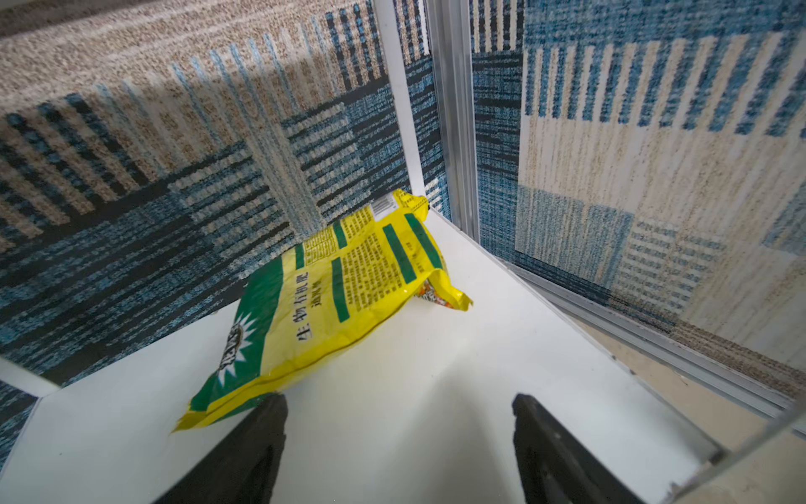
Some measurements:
If you want to line up with the green-and-yellow fertilizer bag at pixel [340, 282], is it a left or a right move? left
How much does the wrist need to advance for the fingertips to be even with the green-and-yellow fertilizer bag? around 65 millimeters
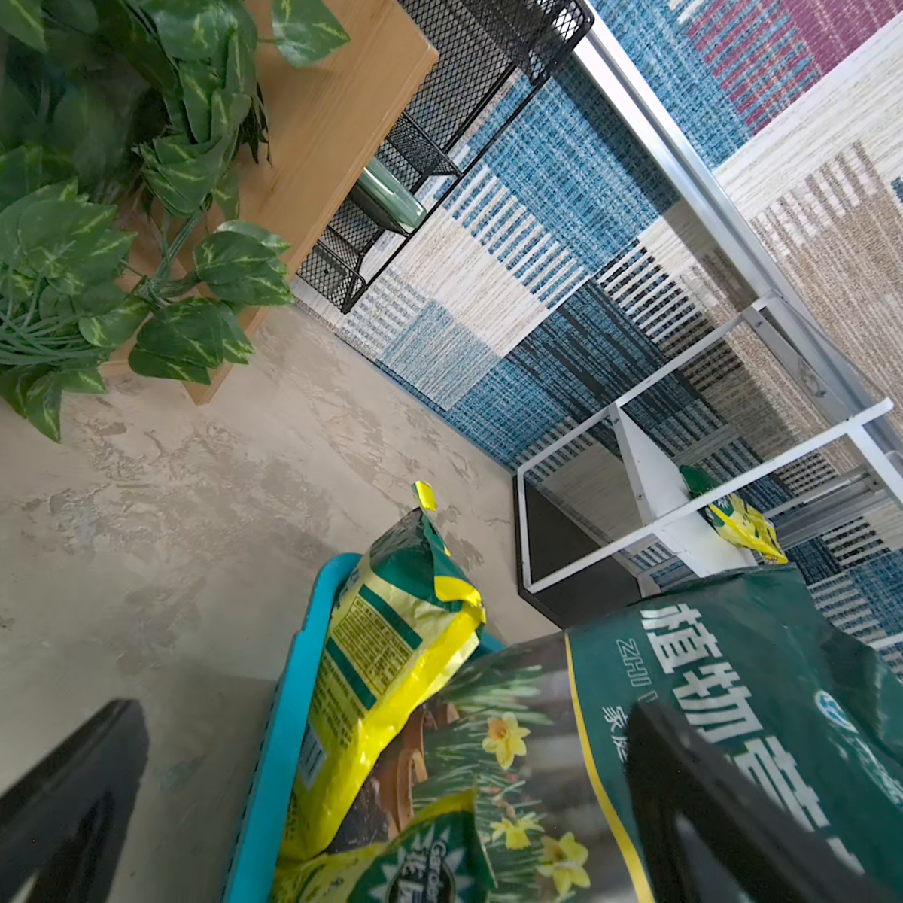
How much does the wrist need to advance for the fingertips to be even with the yellow bag at pixel [407, 618]? around 115 millimeters
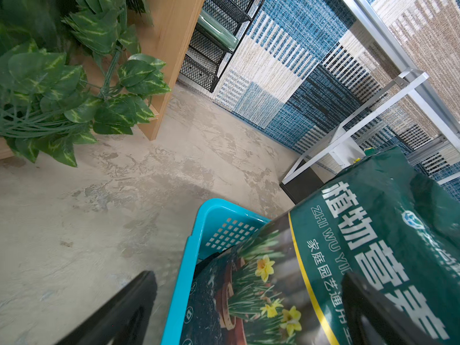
How much does the wrist need to advance for the fingertips to be even with the bag at pixel [381, 225]? around 81 millimeters
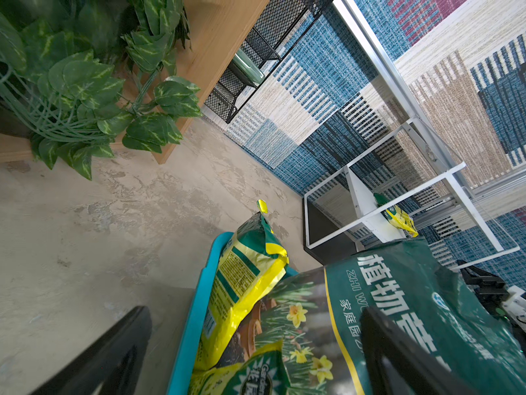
How much does the wrist need to advance for the fingertips to be even with the bag at pixel [253, 258]? around 115 millimeters
